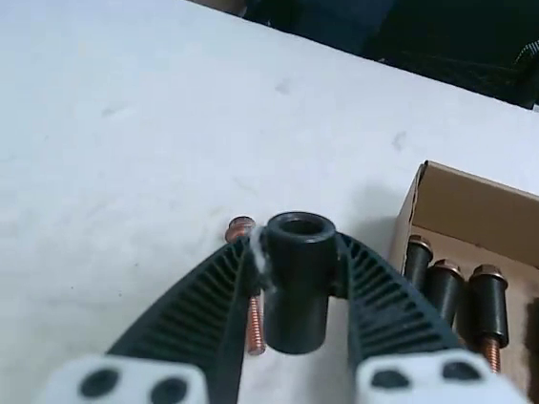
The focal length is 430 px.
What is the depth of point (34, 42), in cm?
33.7
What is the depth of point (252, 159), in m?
0.28
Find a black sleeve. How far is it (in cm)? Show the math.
Location: (298, 282)
Edge pixels: (260, 280), (335, 286)
Size in the image = √((335 − 260)² + (286 − 280)²) = 75 px
Actual size ≈ 2.1 cm
Depth = focal length × actual size ÷ size in the image = 430 × 2.1 ÷ 75 = 12.0 cm
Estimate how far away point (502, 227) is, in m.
0.25
